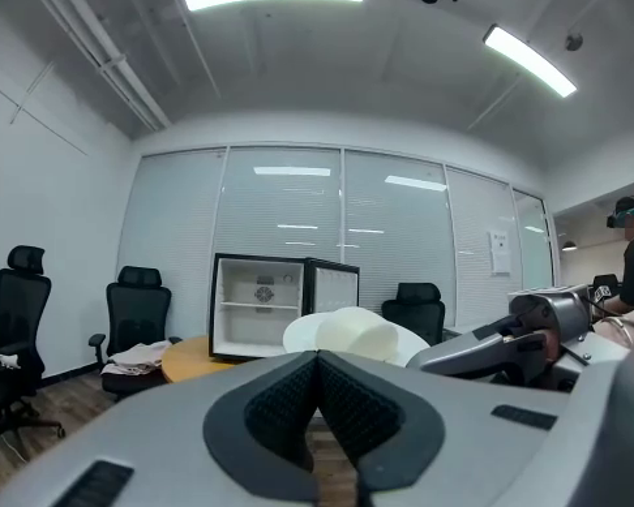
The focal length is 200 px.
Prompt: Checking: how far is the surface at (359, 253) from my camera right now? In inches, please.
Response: 59.7

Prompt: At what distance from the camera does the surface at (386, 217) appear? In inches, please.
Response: 62.2

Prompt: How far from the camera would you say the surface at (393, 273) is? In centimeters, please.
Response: 150.5

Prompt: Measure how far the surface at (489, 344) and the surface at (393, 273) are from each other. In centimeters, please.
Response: 149.0

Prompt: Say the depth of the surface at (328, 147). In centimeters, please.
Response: 166.5

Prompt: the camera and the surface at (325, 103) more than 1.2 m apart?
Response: yes

